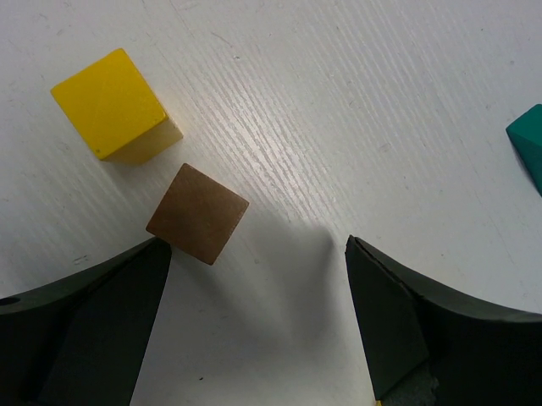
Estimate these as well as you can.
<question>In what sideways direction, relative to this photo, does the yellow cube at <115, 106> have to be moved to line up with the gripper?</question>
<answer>right</answer>
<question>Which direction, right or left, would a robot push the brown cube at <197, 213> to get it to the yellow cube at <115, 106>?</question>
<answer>left</answer>
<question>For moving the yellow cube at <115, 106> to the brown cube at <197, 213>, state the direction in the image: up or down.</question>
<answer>down</answer>
